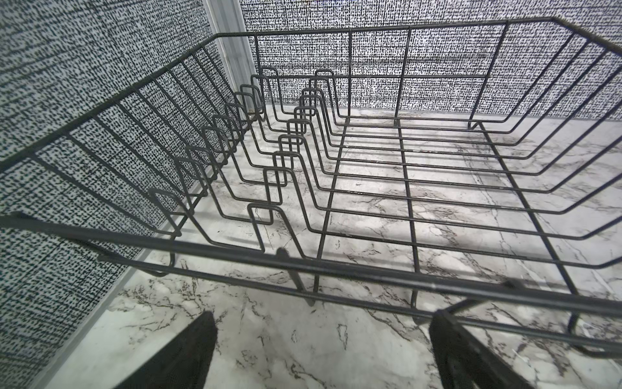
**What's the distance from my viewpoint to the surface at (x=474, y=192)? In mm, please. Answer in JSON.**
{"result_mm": 240}

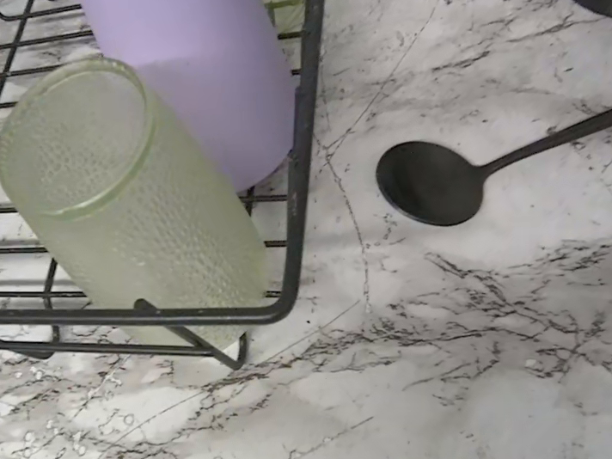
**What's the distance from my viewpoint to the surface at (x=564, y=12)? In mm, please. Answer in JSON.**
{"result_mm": 347}

